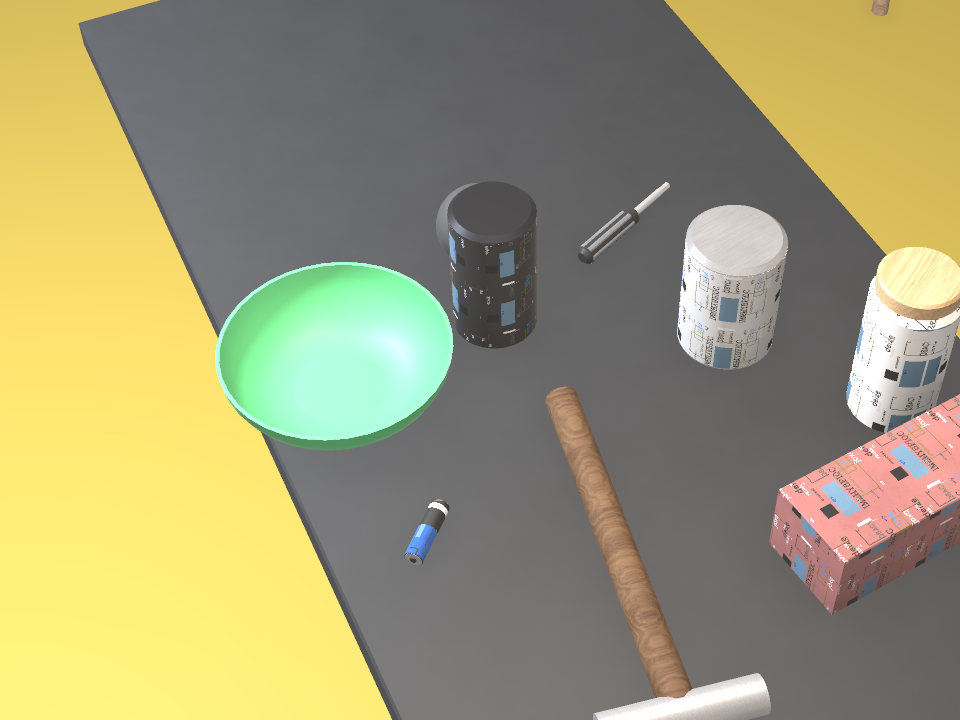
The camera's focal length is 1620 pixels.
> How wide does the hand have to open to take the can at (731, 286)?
7.1 centimeters.
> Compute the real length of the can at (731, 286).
12.6 centimeters.
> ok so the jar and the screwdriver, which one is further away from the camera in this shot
The screwdriver.
